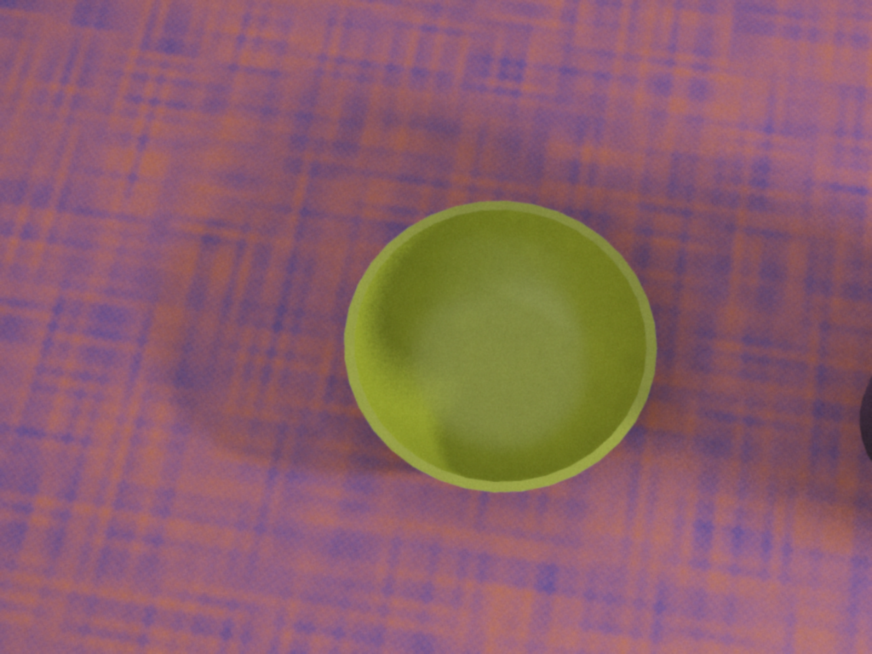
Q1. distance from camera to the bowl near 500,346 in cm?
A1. About 45.2 cm

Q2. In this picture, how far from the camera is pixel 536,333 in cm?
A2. About 45.3 cm

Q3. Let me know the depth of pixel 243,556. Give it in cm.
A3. About 43.2 cm

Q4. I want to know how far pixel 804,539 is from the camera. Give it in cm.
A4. About 43.2 cm

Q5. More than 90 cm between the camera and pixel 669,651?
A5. No

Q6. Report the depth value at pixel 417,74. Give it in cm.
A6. About 49.4 cm

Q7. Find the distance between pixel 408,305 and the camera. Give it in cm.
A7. About 44.9 cm

